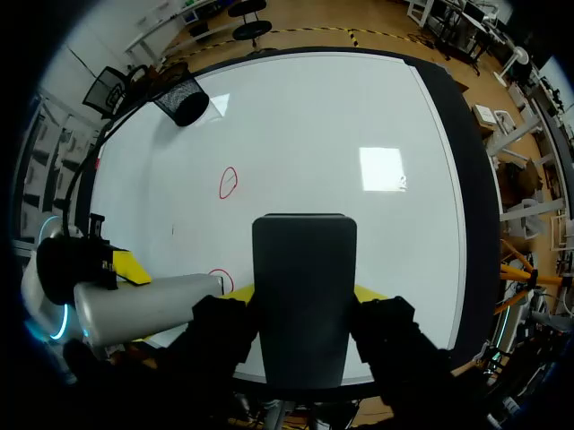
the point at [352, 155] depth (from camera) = 9.4 in
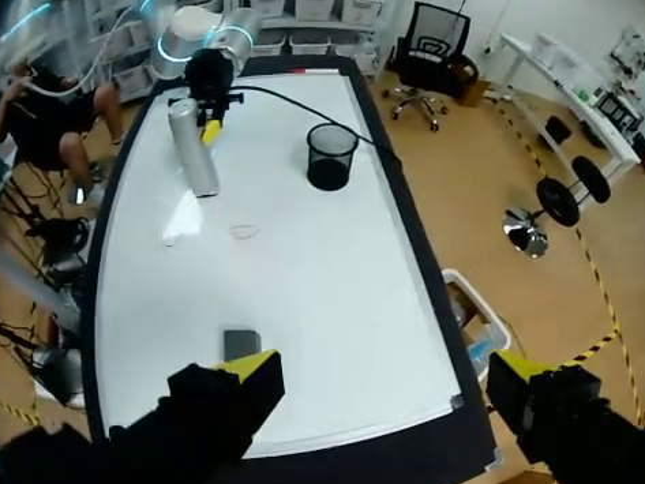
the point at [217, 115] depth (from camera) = 16.5 in
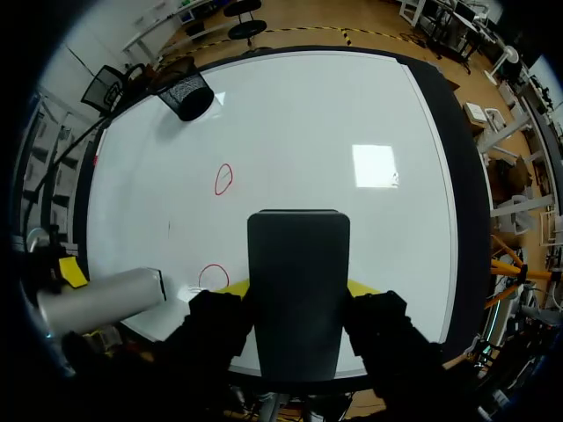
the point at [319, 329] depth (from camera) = 3.5 in
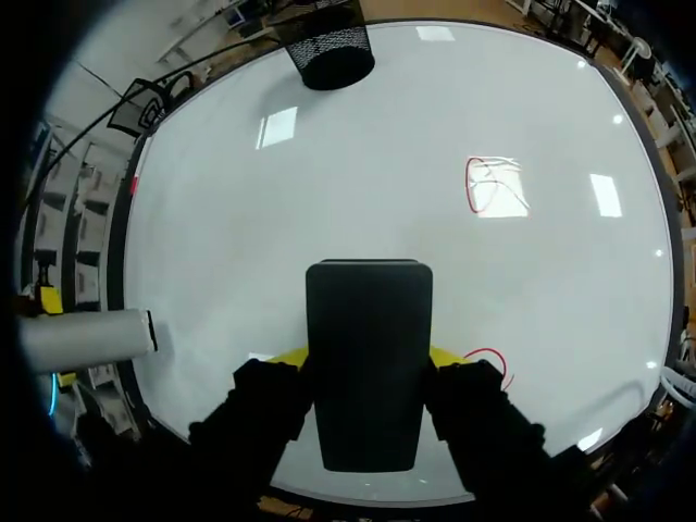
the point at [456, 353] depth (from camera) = 5.6 in
